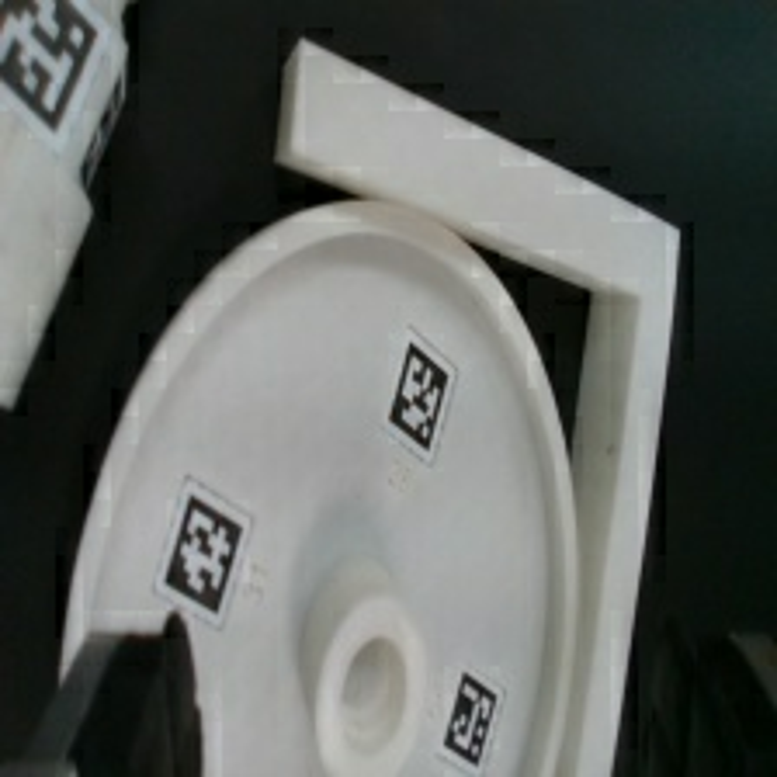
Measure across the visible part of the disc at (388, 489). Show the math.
Actual size ≈ 18.3 cm
Edge pixels: (98, 489), (570, 489)
Size in the image = 570 - 98 = 472 px
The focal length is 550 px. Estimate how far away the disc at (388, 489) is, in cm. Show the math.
Depth = focal length · actual size / size in the image = 550 · 18.3 / 472 = 21.3 cm
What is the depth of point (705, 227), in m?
0.283
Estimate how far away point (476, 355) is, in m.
0.232
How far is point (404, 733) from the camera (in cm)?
20.7
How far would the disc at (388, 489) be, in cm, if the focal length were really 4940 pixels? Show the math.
Depth = focal length · actual size / size in the image = 4940 · 18.3 / 472 = 191.5 cm
